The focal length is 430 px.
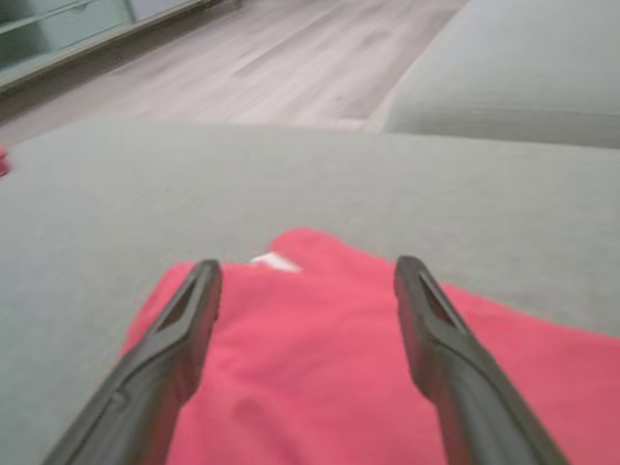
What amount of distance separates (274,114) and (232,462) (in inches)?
52.55

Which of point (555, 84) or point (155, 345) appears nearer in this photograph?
point (155, 345)

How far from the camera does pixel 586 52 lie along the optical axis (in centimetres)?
48.3

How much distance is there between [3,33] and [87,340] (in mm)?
2163

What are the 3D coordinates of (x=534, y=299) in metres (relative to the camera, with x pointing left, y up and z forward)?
(-0.102, -0.031, 0.196)

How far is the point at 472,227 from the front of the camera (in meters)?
0.24

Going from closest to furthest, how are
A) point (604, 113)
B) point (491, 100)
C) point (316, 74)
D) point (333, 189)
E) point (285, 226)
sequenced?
point (285, 226)
point (333, 189)
point (604, 113)
point (491, 100)
point (316, 74)

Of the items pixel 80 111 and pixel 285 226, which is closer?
pixel 285 226

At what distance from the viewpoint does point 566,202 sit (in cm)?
25.5

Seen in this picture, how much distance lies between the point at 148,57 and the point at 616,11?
2.15 m

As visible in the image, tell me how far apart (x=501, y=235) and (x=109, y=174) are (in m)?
0.32

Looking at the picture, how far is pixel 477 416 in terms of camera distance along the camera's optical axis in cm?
6.5

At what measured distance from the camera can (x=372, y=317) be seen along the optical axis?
0.17m

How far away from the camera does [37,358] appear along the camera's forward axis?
0.22 metres

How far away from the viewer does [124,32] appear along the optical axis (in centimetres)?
211.6

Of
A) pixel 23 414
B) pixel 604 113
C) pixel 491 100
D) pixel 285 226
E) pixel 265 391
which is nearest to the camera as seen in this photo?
pixel 265 391

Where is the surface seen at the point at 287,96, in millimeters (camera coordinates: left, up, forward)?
(78, 468, 1491)

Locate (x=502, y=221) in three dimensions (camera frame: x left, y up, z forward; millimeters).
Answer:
(-108, 6, 245)

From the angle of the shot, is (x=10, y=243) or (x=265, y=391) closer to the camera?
(x=265, y=391)

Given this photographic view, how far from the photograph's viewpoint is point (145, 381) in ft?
0.24

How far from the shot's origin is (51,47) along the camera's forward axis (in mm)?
1838

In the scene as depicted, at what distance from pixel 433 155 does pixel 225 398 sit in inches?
9.41

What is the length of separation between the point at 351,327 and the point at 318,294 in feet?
0.07
